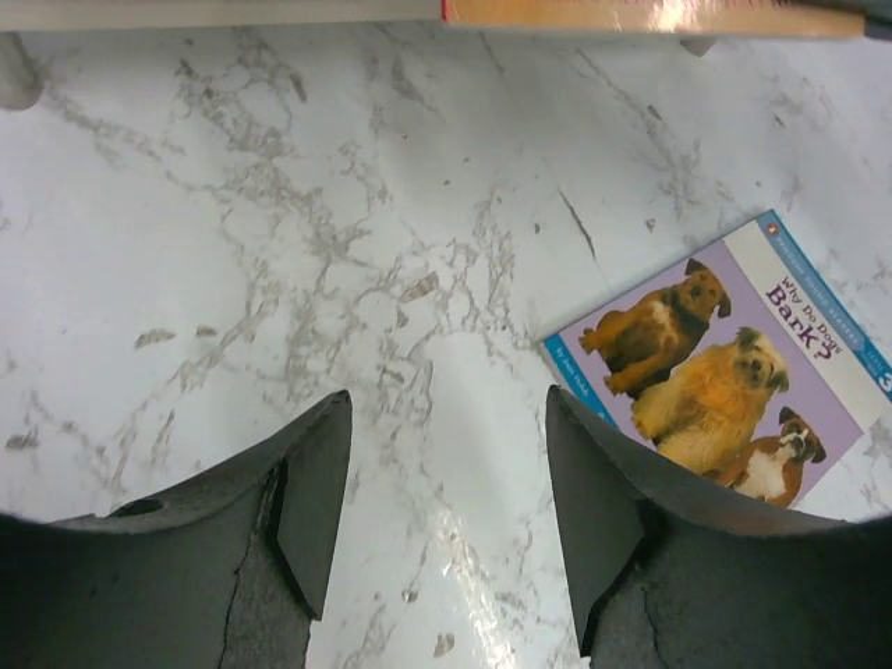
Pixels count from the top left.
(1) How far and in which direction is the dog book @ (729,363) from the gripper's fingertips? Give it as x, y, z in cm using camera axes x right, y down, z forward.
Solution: [17.0, -0.2, 18.2]
